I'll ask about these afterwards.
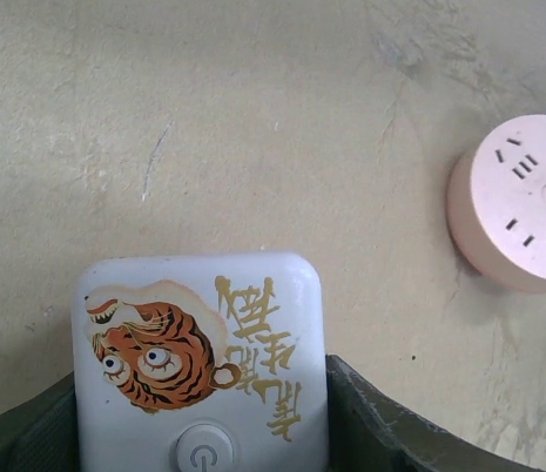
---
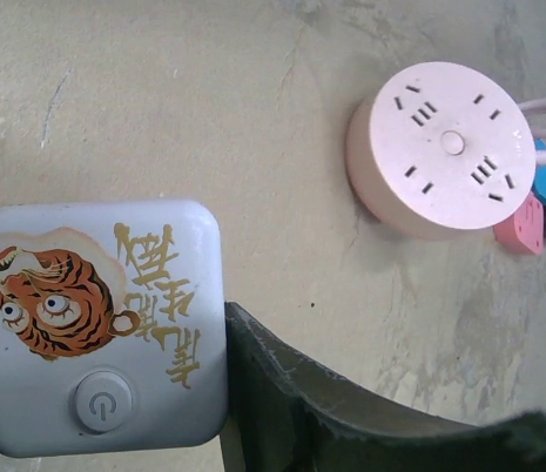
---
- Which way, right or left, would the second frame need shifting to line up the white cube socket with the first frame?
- right
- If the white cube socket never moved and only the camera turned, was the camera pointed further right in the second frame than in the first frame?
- yes
